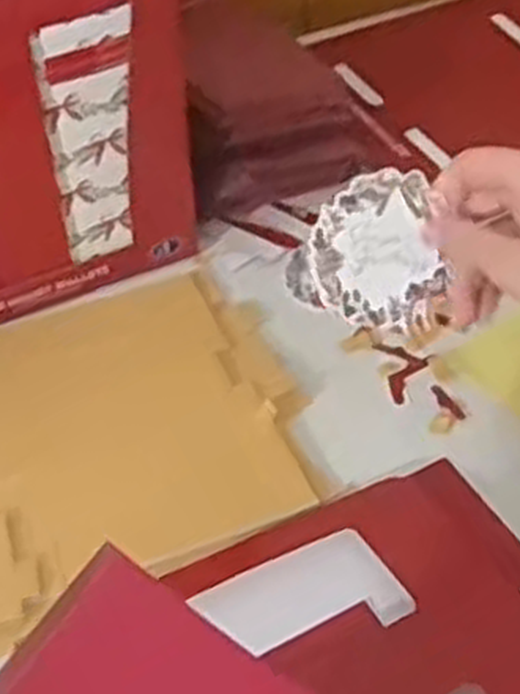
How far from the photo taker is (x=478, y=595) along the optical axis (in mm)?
464

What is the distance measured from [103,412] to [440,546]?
195mm

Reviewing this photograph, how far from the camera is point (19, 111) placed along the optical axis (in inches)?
21.43

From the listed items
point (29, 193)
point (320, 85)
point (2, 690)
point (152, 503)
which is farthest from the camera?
point (320, 85)

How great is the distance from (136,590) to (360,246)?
0.668 ft

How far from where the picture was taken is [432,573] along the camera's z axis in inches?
18.55

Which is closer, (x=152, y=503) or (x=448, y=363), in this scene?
(x=152, y=503)

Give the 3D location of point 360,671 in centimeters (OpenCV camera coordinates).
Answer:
(4.6, 14.7, 45.8)

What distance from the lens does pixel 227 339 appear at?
598 mm

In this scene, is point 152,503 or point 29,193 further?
point 29,193

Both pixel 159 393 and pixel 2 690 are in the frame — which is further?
pixel 159 393

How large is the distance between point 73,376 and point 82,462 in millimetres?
62

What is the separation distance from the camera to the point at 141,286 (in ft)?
2.102

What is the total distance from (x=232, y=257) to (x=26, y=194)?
0.138 m

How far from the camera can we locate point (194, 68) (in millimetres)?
748

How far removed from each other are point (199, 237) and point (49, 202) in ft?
0.390

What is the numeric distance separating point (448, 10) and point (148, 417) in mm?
456

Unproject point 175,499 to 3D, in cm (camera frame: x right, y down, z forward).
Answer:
(-4.3, 7.7, 52.0)

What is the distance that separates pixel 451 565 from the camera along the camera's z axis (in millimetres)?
474

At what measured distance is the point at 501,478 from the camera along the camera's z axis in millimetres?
529

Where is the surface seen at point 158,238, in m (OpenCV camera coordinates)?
(-0.061, -0.063, 0.637)

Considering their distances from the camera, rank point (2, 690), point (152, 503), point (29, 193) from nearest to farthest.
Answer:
point (2, 690) < point (152, 503) < point (29, 193)

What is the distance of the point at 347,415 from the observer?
22.08 inches
